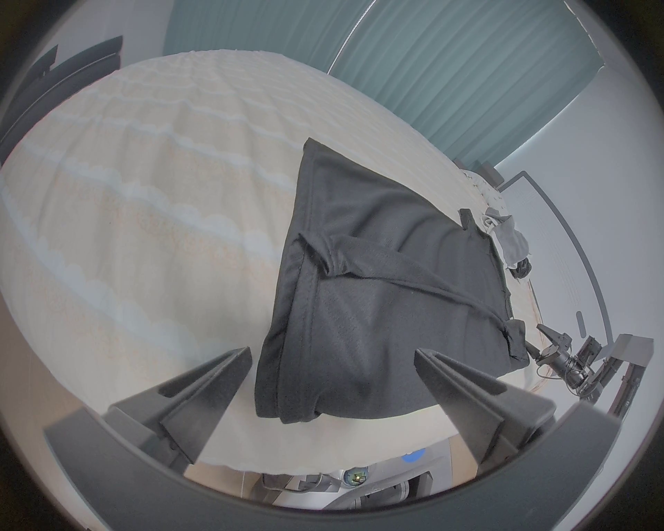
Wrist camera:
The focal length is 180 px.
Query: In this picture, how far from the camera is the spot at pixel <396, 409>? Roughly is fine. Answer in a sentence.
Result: Seen from the camera, the spot at pixel <396, 409> lies at a depth of 109 mm.
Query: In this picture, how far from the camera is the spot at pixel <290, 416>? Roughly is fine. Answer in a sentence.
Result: Seen from the camera, the spot at pixel <290, 416> lies at a depth of 80 mm.
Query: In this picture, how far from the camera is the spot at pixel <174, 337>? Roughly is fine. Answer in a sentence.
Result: Seen from the camera, the spot at pixel <174, 337> lies at a depth of 73 mm.
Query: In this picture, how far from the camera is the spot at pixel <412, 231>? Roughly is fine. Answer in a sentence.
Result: Seen from the camera, the spot at pixel <412, 231> lies at a depth of 218 mm.
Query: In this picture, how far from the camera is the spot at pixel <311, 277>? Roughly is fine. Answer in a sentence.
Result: Seen from the camera, the spot at pixel <311, 277> lies at a depth of 123 mm.
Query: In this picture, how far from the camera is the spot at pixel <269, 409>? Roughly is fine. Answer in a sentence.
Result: Seen from the camera, the spot at pixel <269, 409> lies at a depth of 80 mm.
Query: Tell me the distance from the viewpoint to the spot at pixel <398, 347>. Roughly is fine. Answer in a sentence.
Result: As far as I can tell, the spot at pixel <398, 347> is 138 mm from the camera.
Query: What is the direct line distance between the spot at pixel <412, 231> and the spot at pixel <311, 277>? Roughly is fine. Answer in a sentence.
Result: A string stretched from the spot at pixel <412, 231> to the spot at pixel <311, 277> would measure 161 mm.
